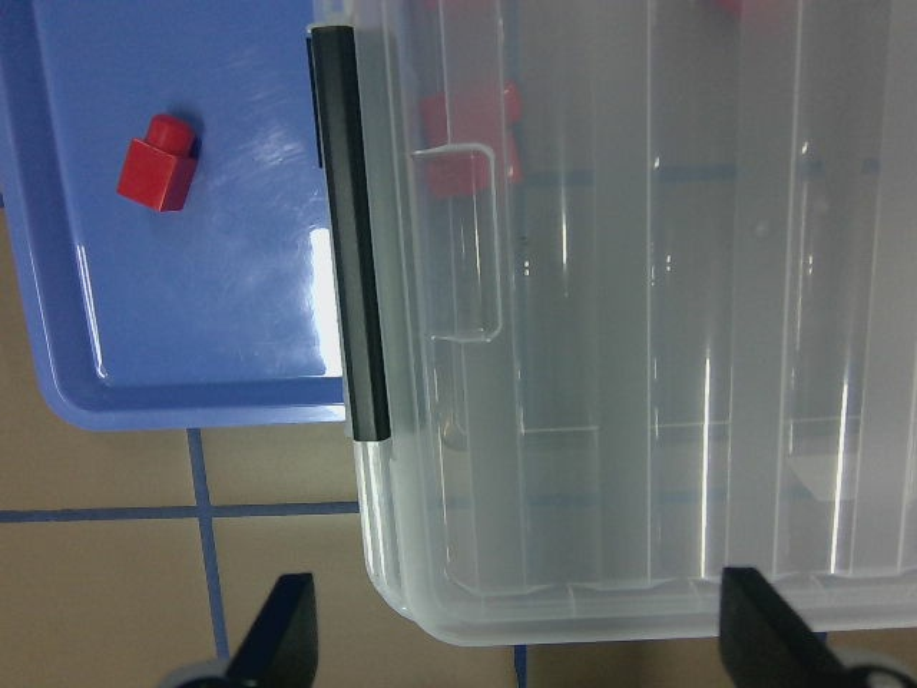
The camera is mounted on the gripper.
Q1. Give the depth of the red block at 158,171 relative to the camera.
A1. 16.5 inches

